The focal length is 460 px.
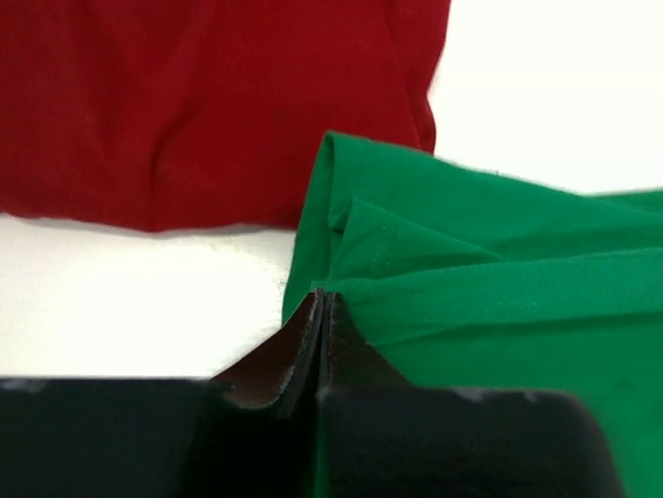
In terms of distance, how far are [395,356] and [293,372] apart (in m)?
0.144

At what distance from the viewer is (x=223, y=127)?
0.223 m

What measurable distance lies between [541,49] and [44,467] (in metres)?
0.333

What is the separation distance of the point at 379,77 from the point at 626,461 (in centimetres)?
24.0

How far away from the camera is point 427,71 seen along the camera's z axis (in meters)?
0.258

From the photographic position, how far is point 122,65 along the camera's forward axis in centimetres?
22.0

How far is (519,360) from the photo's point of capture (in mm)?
227

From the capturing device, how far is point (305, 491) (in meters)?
0.074

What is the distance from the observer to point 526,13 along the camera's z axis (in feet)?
0.961

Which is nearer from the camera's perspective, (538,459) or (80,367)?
(538,459)

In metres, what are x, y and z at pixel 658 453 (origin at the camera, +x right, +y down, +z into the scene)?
(0.171, 0.107, 0.235)

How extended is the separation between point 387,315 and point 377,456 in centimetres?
17.4

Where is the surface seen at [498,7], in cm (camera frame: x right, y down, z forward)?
(10.7, -15.4, 29.0)

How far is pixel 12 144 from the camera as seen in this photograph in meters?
0.201

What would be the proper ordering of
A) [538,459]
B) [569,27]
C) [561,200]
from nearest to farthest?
1. [538,459]
2. [561,200]
3. [569,27]

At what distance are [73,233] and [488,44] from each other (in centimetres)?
26.1

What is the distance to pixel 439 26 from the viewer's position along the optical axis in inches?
10.46

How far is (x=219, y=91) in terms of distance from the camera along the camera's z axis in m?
0.226

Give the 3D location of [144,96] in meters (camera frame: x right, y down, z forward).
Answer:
(-0.087, -0.071, 0.216)

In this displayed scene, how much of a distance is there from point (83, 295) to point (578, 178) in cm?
28.2

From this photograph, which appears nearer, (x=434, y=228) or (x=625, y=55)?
(x=434, y=228)

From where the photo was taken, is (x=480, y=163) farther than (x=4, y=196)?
Yes

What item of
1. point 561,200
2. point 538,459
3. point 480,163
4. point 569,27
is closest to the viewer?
point 538,459
